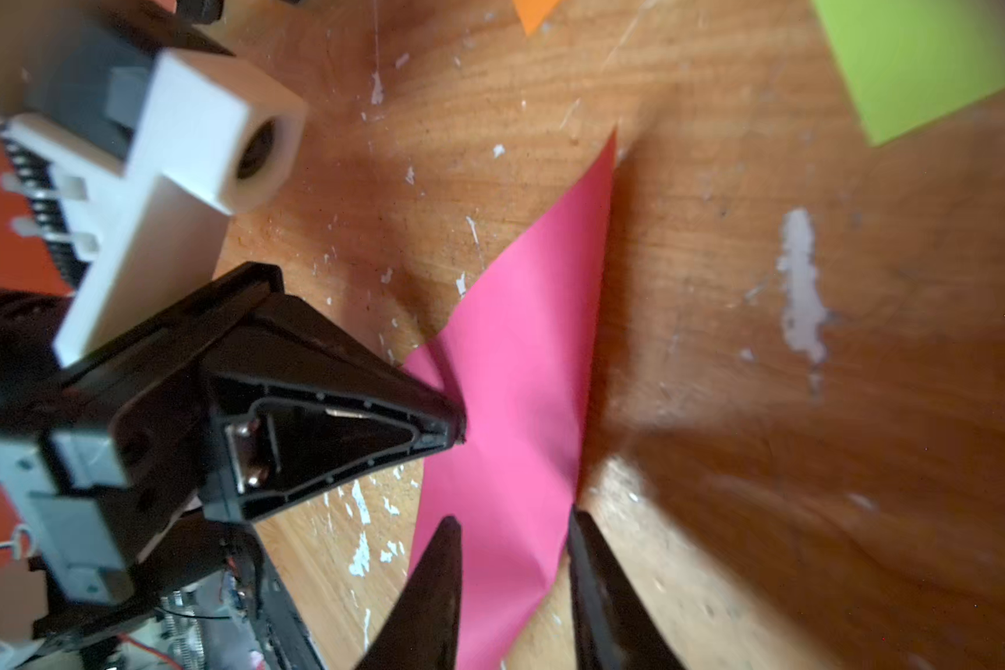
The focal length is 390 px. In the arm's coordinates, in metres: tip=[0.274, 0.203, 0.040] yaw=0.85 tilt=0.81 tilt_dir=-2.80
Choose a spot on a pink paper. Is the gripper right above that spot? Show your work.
Pink paper: at (509, 358)
Where the gripper would land: (576, 493)
Error right in the image ≈ -0.025 m
Error up in the image ≈ 0.034 m
Image right, in the arm's axes = (cos(yaw), sin(yaw)) = (cos(0.85), sin(0.85)) = (0.660, 0.751)
Image up, in the arm's axes = (-sin(yaw), cos(yaw)) = (-0.751, 0.660)
Move = error right × image right + error up × image up = -0.025 × (0.660, 0.751) + 0.034 × (-0.751, 0.660) = (-0.042, 0.004) m
Goal = tip + move = (0.274, 0.203) + (-0.042, 0.004) = (0.232, 0.207) m
Distance to move = √((-0.042)² + 0.004²) = 0.042 m
Lined up (within 0.02 m)? 0.042 ≥ 0.02, so no
